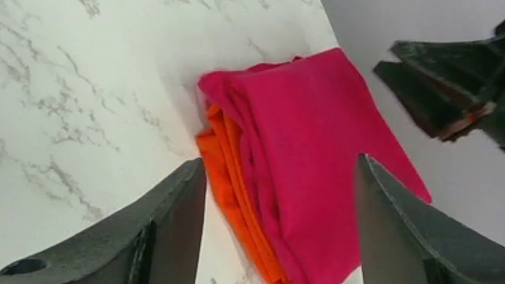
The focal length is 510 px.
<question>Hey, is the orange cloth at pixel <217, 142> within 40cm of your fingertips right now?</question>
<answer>yes</answer>
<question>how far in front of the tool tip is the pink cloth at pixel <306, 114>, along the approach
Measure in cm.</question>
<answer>24.3cm</answer>
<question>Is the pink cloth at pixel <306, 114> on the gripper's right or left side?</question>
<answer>right</answer>
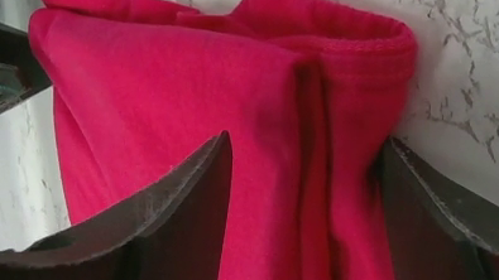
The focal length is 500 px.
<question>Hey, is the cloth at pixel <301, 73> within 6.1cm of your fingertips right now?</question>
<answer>yes</answer>
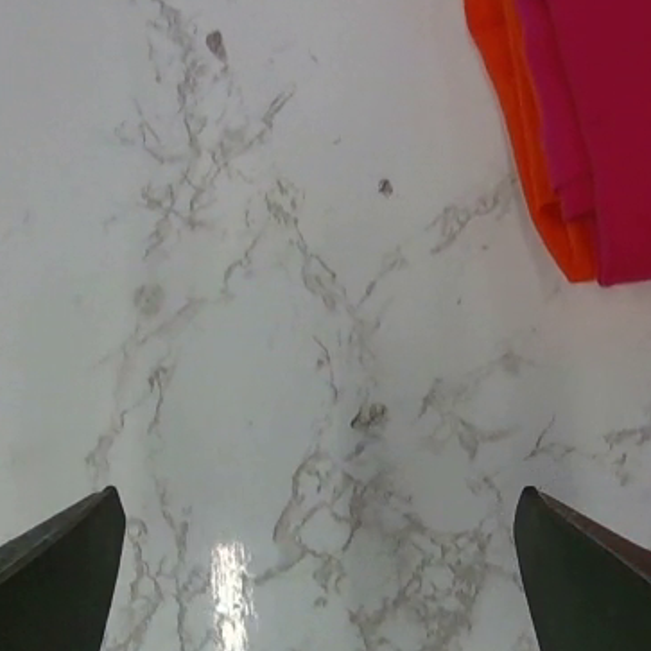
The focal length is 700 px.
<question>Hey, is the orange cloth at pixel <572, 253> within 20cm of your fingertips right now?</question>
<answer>yes</answer>
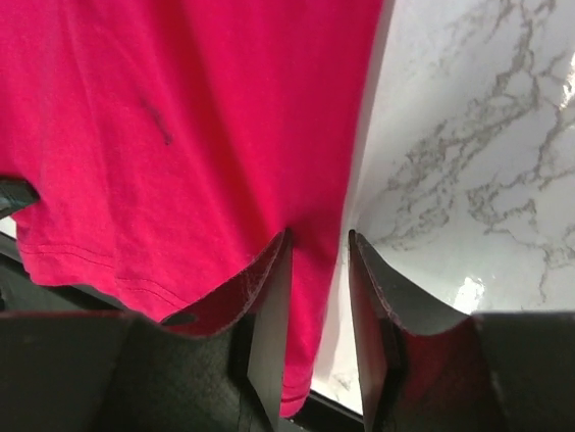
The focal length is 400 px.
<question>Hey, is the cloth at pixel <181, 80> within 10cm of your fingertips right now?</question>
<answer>yes</answer>
